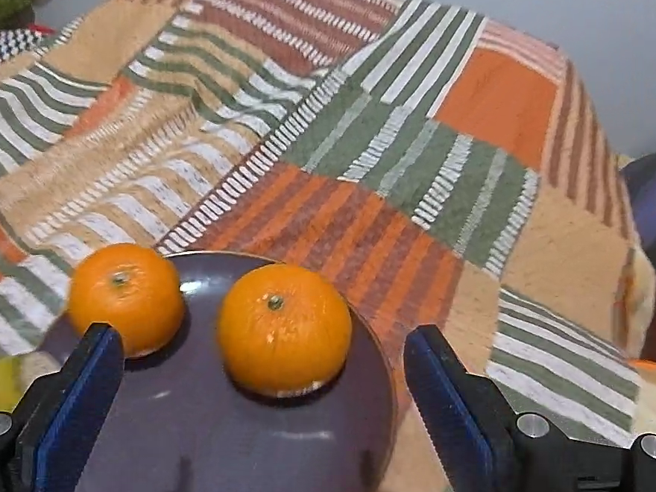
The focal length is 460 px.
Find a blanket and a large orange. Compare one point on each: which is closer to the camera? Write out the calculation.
Blanket: at (408, 149), depth: about 36.5 cm
Large orange: at (127, 287), depth: about 22.2 cm
Comparison: 22.2 < 36.5
Closer: large orange
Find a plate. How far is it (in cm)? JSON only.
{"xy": [206, 485], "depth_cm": 19.1}
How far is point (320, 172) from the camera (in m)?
0.351
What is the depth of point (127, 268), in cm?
22.8
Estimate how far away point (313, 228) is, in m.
0.311
